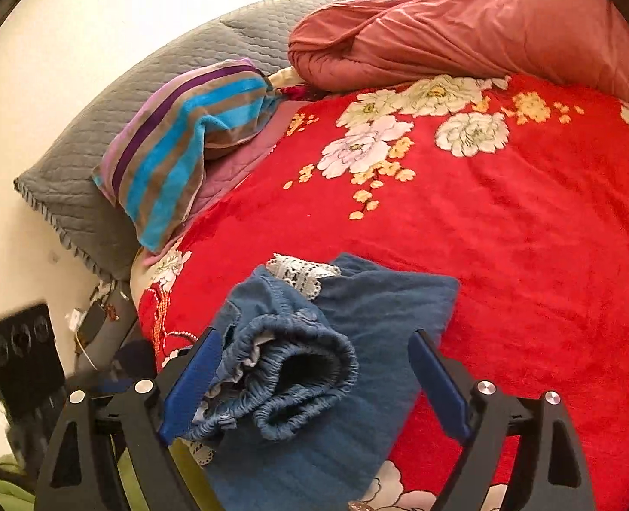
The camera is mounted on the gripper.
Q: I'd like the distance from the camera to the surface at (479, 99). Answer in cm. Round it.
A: About 30 cm
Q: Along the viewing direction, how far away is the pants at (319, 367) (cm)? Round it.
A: About 15 cm
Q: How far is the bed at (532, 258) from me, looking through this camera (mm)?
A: About 153 mm
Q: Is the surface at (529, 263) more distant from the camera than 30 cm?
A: No
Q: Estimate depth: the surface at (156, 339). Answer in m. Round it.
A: About 0.36 m
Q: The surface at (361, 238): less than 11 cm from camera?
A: No
